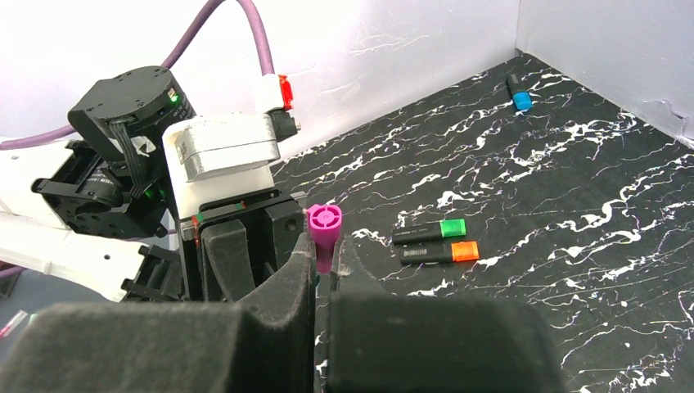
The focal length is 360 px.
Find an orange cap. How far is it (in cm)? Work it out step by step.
Location: (463, 249)
Endpoints: (451, 253), (477, 249)
Apparent size = sqrt((477 - 451)^2 + (253 - 249)^2) = 26 px
Real size ≈ 3.5 cm
Depth = focal length * real size / apparent size = 360 * 3.5 / 26 = 48.5 cm
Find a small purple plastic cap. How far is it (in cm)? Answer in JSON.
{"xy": [324, 213], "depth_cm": 13.0}
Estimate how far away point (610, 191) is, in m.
0.507
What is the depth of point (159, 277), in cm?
43.3
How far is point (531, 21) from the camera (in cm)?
71.5
